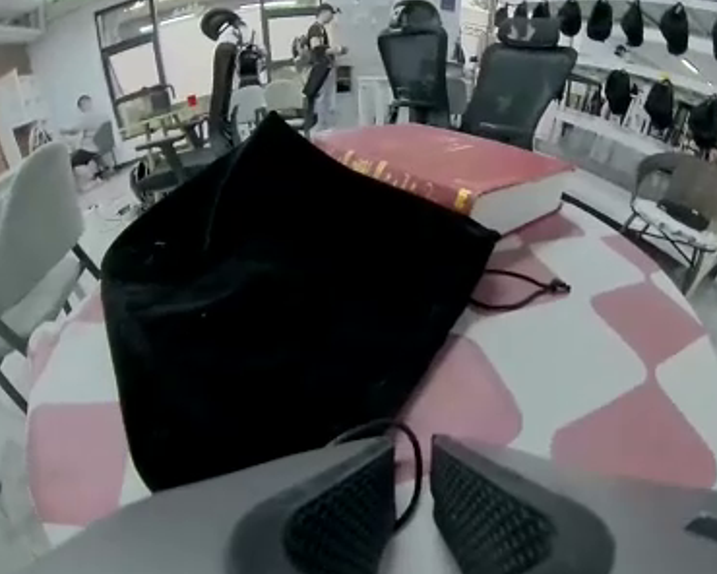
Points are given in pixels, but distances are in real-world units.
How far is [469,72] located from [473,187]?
603.6cm

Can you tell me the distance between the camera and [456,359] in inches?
5.43

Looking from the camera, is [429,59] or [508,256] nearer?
[508,256]

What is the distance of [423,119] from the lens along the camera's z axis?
1326 mm

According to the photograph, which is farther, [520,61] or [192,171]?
[192,171]

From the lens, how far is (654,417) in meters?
0.090

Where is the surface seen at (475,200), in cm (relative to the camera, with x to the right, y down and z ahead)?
(7.9, -6.0, 18.5)

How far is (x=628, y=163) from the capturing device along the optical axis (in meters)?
1.575

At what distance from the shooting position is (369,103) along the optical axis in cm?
233.0

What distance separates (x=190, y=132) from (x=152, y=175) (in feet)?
1.617

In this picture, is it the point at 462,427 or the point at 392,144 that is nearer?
the point at 462,427

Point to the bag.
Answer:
(264,287)

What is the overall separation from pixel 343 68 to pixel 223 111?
3483mm

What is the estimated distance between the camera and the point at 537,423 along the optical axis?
0.104 m

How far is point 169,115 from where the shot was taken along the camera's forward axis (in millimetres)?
1627

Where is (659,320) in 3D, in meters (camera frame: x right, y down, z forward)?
(0.202, 0.022, 0.135)

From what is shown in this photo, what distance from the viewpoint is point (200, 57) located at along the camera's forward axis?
12.049ft

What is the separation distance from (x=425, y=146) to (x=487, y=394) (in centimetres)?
26.7
